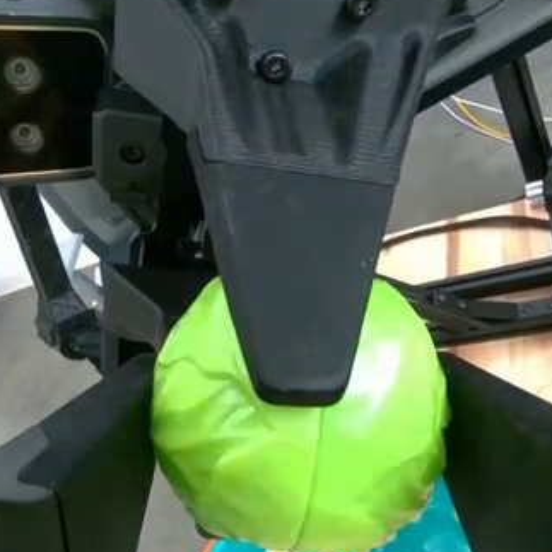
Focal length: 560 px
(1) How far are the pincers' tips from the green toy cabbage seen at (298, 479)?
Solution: 29mm
